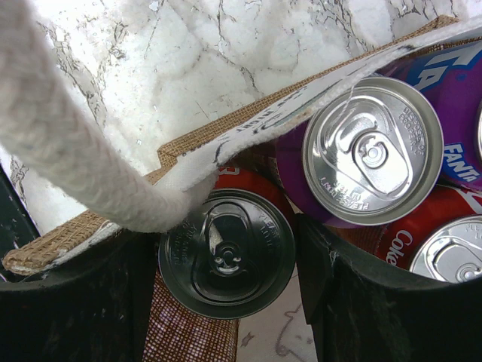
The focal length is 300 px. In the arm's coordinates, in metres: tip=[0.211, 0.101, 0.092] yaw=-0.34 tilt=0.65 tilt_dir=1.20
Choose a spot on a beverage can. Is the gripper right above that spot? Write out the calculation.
Beverage can: at (227, 260)
Spot straight below the gripper: (228, 218)
Gap right in the picture ≈ -0.001 m
Gap up in the picture ≈ -0.003 m
Picture right, in the arm's axes = (cos(yaw), sin(yaw)) = (cos(-0.34), sin(-0.34)) = (0.943, -0.333)
Picture up, in the arm's axes = (-sin(yaw), cos(yaw)) = (0.333, 0.943)
Move = gap right * picture right + gap up * picture up = -0.001 * (0.943, -0.333) + (-0.003) * (0.333, 0.943) = (-0.002, -0.002) m
Target = tip + move = (0.211, 0.101) + (-0.002, -0.002) = (0.209, 0.099) m
Distance to move = sqrt((-0.002)^2 + (-0.002)^2) = 0.003 m
Lined up (within 0.02 m)? 0.003 < 0.02, so yes
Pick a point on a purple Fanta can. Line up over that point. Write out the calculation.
Purple Fanta can: at (447, 75)
Spot straight below the gripper: (228, 218)
Gap right in the picture ≈ 0.086 m
Gap up in the picture ≈ 0.066 m
Picture right, in the arm's axes = (cos(yaw), sin(yaw)) = (cos(-0.34), sin(-0.34)) = (0.943, -0.333)
Picture up, in the arm's axes = (-sin(yaw), cos(yaw)) = (0.333, 0.943)
Move = gap right * picture right + gap up * picture up = 0.086 * (0.943, -0.333) + 0.066 * (0.333, 0.943) = (0.103, 0.034) m
Target = tip + move = (0.211, 0.101) + (0.103, 0.034) = (0.314, 0.135) m
Distance to move = sqrt(0.103^2 + 0.034^2) = 0.108 m
Lined up before the move (within 0.02 m)? 0.108 >= 0.02, so no
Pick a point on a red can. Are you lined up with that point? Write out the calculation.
Red can: at (447, 204)
Spot straight below the gripper: (228, 218)
Gap right in the picture ≈ 0.092 m
Gap up in the picture ≈ 0.015 m
Picture right, in the arm's axes = (cos(yaw), sin(yaw)) = (cos(-0.34), sin(-0.34)) = (0.943, -0.333)
Picture up, in the arm's axes = (-sin(yaw), cos(yaw)) = (0.333, 0.943)
Move = gap right * picture right + gap up * picture up = 0.092 * (0.943, -0.333) + 0.015 * (0.333, 0.943) = (0.092, -0.016) m
Target = tip + move = (0.211, 0.101) + (0.092, -0.016) = (0.303, 0.085) m
Distance to move = sqrt(0.092^2 + (-0.016)^2) = 0.093 m
Lined up (within 0.02 m)? 0.093 >= 0.02, so no
